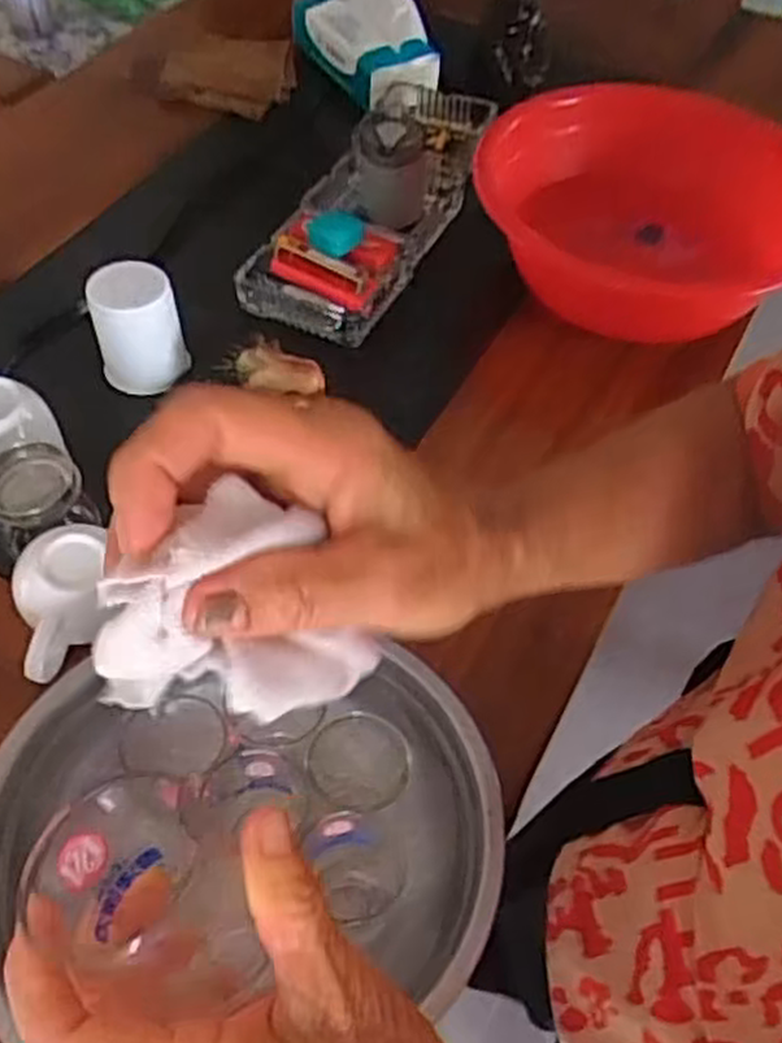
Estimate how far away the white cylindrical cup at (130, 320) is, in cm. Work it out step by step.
Endpoints: (118, 260), (153, 396)
Physical size: about 11.1 cm
Size in the image = sqrt((153 - 118)^2 + (396 - 260)^2) = 140 px
Focal length: about 910 px
Distance from the camera = focal length * physical size / size in the image = 910 * 11.1 / 140 = 72.2 cm
